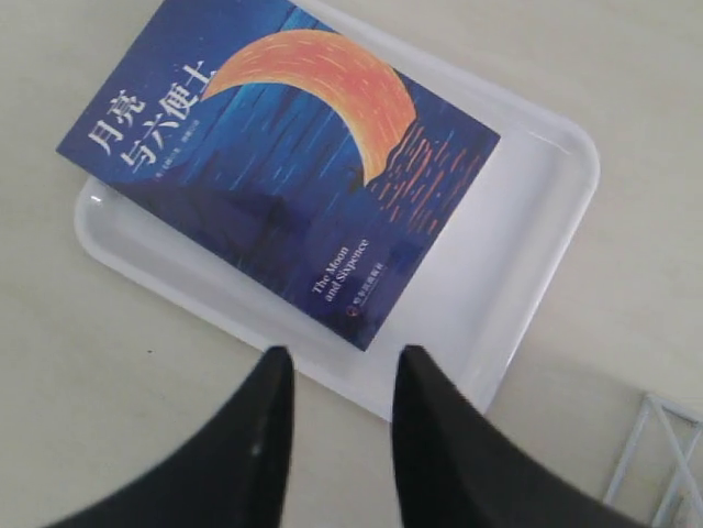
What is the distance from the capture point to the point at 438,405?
0.297 ft

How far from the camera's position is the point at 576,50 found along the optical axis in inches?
12.89

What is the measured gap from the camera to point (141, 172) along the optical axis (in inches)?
11.78

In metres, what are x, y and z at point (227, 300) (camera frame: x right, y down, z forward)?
(-0.070, 0.034, 0.310)

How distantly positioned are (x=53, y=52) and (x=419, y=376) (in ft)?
1.113

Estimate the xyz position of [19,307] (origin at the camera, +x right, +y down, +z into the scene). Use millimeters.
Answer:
(-191, 38, 315)

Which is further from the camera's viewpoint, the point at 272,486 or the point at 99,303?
the point at 99,303

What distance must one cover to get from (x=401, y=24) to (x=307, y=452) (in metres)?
0.257

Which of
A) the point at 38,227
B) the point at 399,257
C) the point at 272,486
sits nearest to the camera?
the point at 272,486

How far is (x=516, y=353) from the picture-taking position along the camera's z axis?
0.996 ft

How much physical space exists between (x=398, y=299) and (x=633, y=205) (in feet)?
0.486

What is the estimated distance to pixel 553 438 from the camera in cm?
29.7

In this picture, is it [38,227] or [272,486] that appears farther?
[38,227]

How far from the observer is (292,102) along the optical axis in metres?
0.304

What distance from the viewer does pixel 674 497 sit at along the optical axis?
0.956ft

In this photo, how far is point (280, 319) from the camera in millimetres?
307

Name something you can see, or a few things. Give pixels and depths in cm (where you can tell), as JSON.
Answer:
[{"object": "white wire rack", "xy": [659, 450]}, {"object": "blue book", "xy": [275, 165], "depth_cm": 30.0}, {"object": "white tray", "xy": [526, 221], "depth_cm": 31.3}, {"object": "pale counter", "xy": [99, 418], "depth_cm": 30.5}]

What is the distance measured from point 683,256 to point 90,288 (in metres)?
0.339
